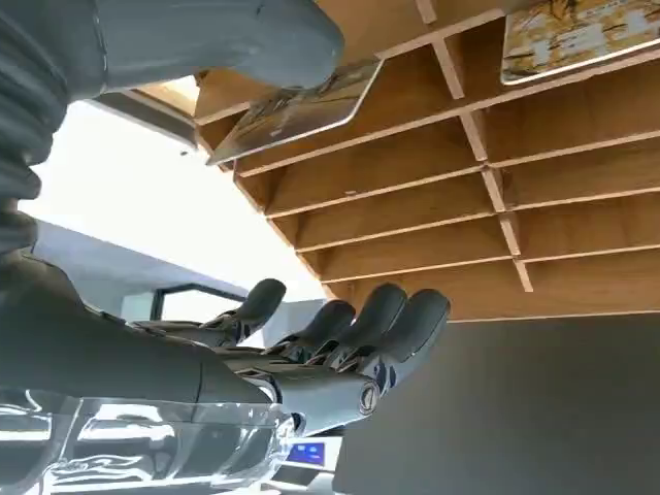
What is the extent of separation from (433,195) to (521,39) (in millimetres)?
89

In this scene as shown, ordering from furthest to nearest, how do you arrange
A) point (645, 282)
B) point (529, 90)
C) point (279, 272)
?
point (279, 272), point (645, 282), point (529, 90)

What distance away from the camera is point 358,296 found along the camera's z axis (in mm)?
244

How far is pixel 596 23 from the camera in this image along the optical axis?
0.09 metres

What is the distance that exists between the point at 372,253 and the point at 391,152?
58 millimetres

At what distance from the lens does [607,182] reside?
5.99 inches

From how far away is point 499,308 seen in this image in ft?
0.68

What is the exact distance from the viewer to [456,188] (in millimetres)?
183

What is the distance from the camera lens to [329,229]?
0.699 ft

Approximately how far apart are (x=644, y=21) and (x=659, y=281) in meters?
0.13

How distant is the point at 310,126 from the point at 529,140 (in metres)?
0.08

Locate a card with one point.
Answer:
(298, 108)

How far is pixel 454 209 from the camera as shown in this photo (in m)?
0.18

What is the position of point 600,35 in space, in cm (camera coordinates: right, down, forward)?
(5.6, -4.4, 9.0)

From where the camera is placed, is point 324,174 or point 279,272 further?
point 279,272

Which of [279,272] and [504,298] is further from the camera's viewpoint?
[279,272]

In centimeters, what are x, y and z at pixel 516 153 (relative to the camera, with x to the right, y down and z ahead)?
(6.3, -3.2, 15.0)

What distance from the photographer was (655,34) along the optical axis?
0.272 feet
